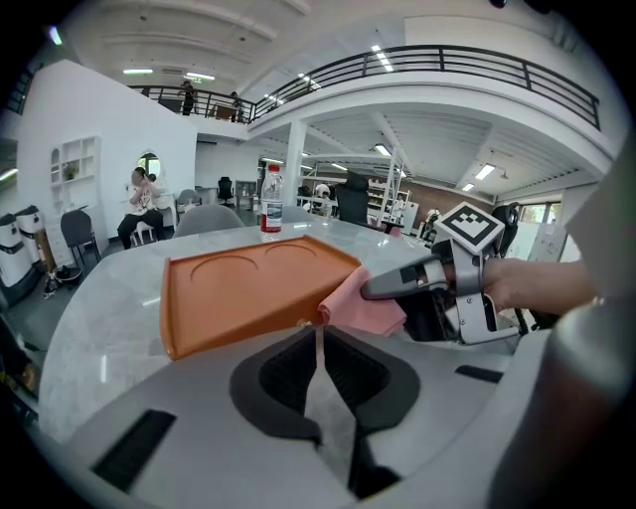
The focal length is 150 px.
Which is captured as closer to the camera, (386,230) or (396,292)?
(396,292)

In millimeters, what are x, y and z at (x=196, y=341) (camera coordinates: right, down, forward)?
(-87, 63, 81)

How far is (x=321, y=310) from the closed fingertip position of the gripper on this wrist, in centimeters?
7.1

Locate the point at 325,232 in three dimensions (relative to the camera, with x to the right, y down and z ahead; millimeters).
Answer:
(33, -97, 655)

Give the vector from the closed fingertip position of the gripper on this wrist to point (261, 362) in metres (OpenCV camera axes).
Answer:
(-0.034, -0.004, -0.052)

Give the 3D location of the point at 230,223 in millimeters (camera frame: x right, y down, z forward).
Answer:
(-419, -148, 650)

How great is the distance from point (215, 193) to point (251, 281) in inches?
215.14

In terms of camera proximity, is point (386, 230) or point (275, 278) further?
point (386, 230)

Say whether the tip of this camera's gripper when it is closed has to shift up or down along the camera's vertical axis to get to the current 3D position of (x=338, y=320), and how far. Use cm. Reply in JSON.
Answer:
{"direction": "down", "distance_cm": 3.3}

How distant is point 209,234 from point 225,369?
53.5 centimetres

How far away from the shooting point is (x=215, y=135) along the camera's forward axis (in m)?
2.995

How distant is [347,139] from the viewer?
3.532m

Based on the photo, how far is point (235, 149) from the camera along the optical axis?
13.040 ft

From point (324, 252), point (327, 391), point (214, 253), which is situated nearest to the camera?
point (327, 391)

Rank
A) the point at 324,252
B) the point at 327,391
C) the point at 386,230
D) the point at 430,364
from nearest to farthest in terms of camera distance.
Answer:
the point at 430,364 < the point at 327,391 < the point at 324,252 < the point at 386,230

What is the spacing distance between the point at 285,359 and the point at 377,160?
9.182ft

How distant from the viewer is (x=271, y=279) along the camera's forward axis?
17.1cm

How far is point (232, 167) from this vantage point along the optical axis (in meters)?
4.175

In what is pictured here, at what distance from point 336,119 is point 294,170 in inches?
57.93

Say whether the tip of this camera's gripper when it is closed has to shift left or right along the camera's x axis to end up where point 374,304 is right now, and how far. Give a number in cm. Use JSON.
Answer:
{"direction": "right", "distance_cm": 6.7}

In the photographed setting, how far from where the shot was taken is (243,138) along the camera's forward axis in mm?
3535

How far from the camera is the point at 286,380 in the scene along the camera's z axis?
0.227ft

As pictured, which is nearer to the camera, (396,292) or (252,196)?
(396,292)

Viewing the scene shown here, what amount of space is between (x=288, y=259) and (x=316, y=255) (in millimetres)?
50

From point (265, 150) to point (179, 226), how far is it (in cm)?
575.4

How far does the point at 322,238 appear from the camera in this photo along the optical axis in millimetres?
573

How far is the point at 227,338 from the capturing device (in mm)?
97
